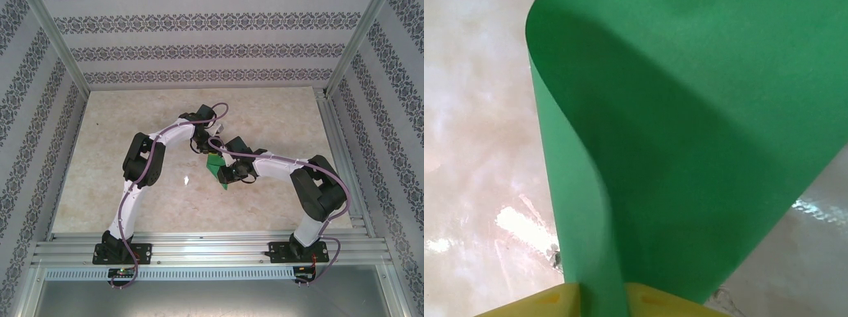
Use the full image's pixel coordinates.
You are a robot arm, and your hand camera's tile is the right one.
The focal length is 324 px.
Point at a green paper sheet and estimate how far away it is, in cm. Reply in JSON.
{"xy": [706, 124], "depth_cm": 8.8}
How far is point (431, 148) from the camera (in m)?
0.13
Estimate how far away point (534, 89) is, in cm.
10.8
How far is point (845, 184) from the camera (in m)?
0.08
